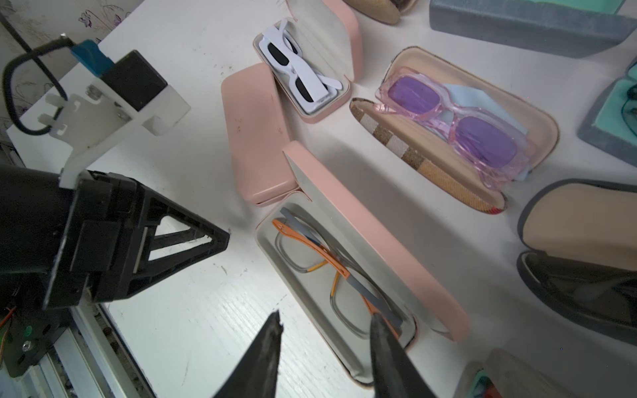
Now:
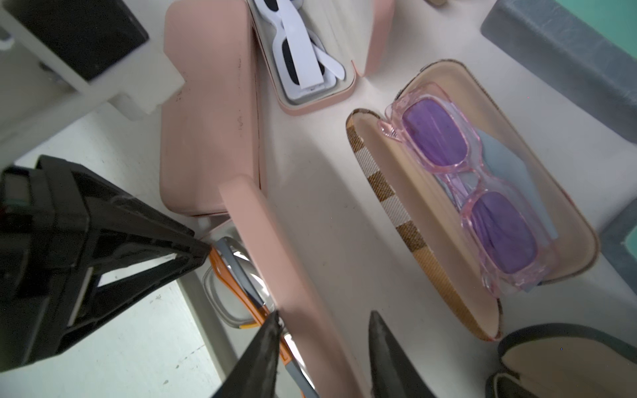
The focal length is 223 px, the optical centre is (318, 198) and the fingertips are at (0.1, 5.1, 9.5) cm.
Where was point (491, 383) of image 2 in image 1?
[520, 260]
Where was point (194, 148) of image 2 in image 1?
[255, 157]
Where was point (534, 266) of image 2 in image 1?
[518, 158]
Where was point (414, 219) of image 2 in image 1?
[412, 147]
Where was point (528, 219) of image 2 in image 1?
[500, 126]
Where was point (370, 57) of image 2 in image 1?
[355, 68]
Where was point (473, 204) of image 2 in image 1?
[455, 130]
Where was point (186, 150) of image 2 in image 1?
[250, 159]
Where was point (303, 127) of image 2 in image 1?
[323, 127]
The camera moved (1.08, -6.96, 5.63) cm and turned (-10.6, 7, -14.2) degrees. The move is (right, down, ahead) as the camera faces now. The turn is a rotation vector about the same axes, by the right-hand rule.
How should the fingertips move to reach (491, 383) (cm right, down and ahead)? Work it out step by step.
In image 1: (520, 260)
Lens distortion: small
With the camera's turn undone = (520, 260) rotated by (10.6, -7, 14.2) degrees = (454, 252)
Disparity in y = 252 − 383 = -131 px
Pixels from centre = 252 − 198 = 54 px
Depth = (focal length × move down − pixels from centre × move ahead) / disparity = (223 × (-6.96) − 54 × 5.63) / (-131) = (-1552.08 − 304.02) / (-131) = -1856.1 / (-131) = 14.2 cm
Right of the camera ≈ 11.1 cm
Down from the camera ≈ 11.1 cm
From the fingertips = (right, down, depth) − fingertips = (11.1, 11.1, 14.2) − (0.1, 5.1, 9.5) = (11.0, 6.0, 4.7) cm
Between the fingers? no
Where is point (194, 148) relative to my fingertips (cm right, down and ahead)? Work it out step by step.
In image 1: (255, 157)
Lens distortion: small
With the camera's turn undone = (255, 157) rotated by (10.6, -7, 14.2) degrees = (239, 90)
Disparity in y = 90 − 148 = -58 px
Pixels from centre = 90 − 198 = -108 px
Depth = (focal length × move down − pixels from centre × move ahead) / disparity = (223 × (-6.96) − (-108) × 5.63) / (-58) = (-1552.08 − (-608.04)) / (-58) = -944.04 / (-58) = 16.3 cm
Right of the camera ≈ -9.1 cm
Down from the camera ≈ -3.4 cm
From the fingertips = (right, down, depth) − fingertips = (-9.1, -3.4, 16.3) − (0.1, 5.1, 9.5) = (-9.2, -8.5, 6.8) cm
Between the fingers? no
